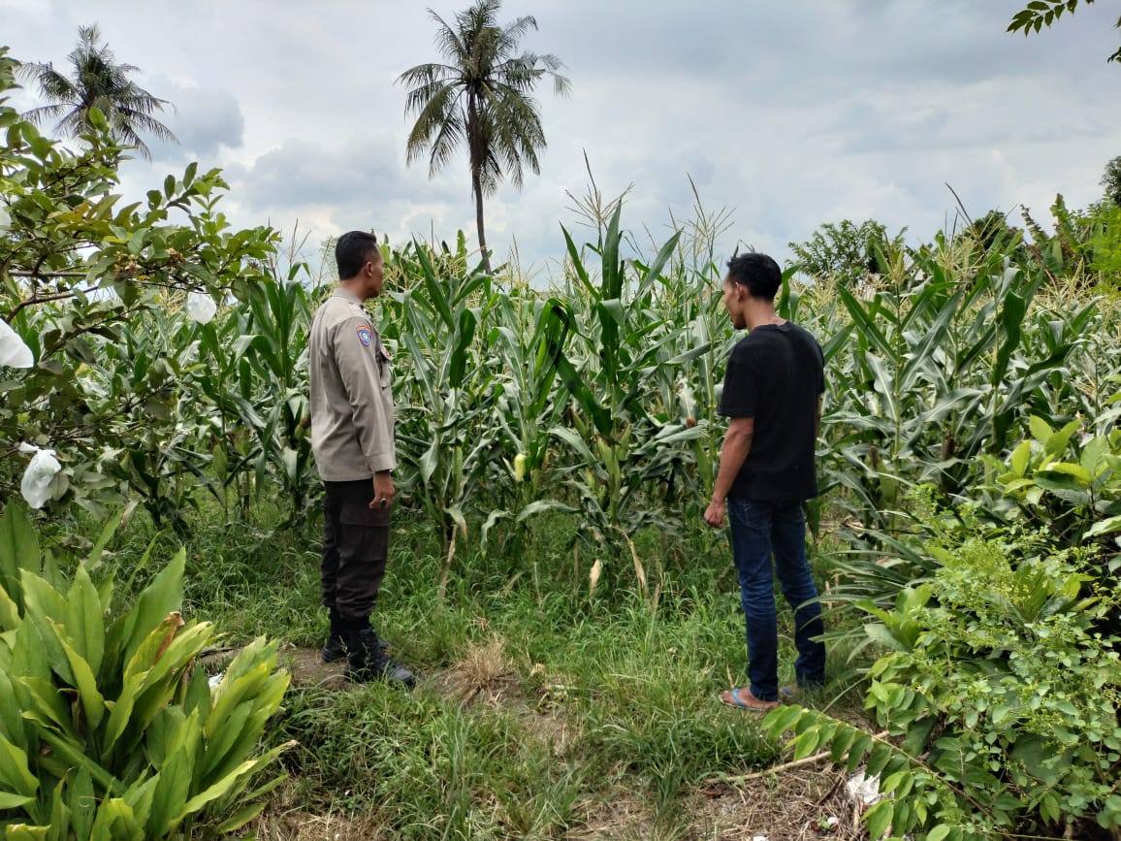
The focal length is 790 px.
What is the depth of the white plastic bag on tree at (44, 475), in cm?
266.6
